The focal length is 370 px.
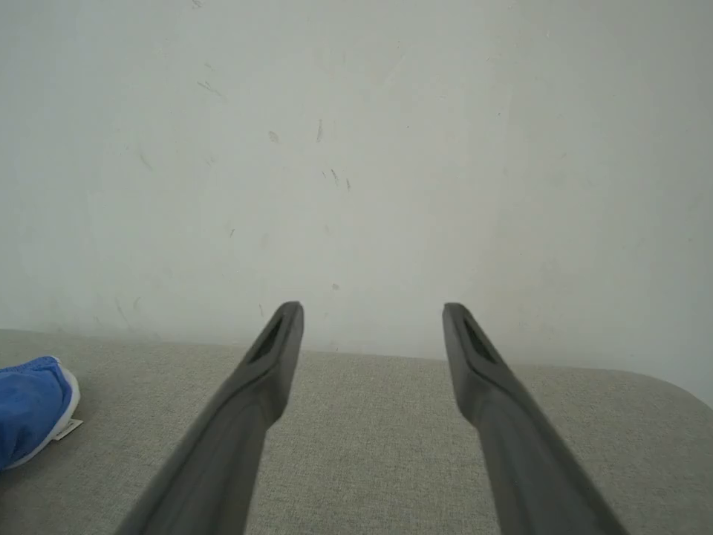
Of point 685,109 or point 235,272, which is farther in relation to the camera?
point 235,272

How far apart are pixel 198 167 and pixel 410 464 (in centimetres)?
45.3

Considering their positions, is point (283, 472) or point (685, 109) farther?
point (685, 109)

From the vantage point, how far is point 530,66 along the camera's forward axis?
0.402 metres

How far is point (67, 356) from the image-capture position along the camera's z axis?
453 millimetres

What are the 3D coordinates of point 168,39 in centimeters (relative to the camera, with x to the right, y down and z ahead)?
(-23.7, -28.7, 46.1)

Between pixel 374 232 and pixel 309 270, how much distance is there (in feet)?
0.375

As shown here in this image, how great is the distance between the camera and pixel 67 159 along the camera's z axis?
0.544 m

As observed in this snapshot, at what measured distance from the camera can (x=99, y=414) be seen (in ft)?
1.132

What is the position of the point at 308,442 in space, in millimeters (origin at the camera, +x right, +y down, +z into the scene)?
(-40, 146, 306)

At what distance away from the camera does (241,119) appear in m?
0.481

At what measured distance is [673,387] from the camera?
1.253ft

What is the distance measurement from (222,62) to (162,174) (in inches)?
7.04

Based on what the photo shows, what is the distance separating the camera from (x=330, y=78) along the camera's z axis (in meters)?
0.445

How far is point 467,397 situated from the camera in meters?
0.079

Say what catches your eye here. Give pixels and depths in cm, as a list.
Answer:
- pale wall [376,148]: 46.4 cm

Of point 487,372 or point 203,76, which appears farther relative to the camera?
point 203,76

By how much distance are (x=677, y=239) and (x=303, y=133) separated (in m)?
0.496
